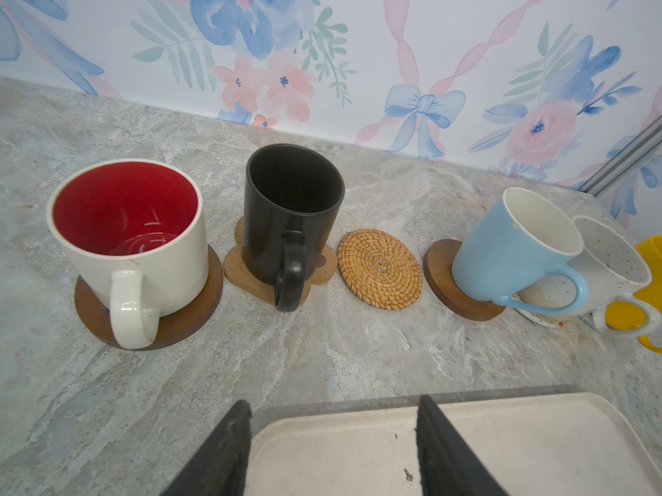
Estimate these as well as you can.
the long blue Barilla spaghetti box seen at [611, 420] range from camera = Not found.
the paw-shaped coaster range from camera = 27.1 centimeters.
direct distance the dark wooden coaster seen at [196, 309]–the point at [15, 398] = 11.6 centimeters.
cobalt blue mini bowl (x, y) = Not in this picture.
